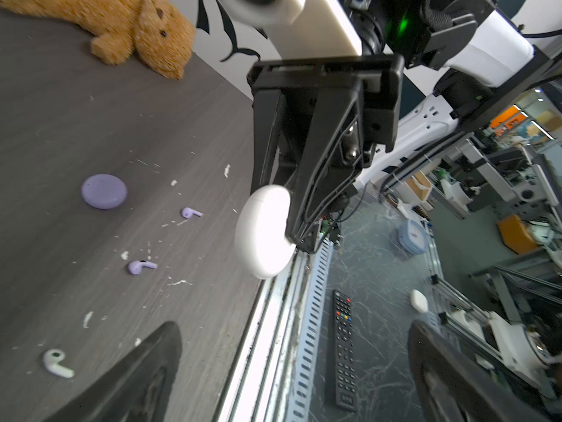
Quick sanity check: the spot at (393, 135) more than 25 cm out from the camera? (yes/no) no
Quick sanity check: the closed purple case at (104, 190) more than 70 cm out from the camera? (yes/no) no
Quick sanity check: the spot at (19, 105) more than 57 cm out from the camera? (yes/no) no
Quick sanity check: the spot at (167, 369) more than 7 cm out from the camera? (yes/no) yes
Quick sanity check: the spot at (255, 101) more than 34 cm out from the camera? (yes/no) no
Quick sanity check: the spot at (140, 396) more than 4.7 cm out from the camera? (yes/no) yes
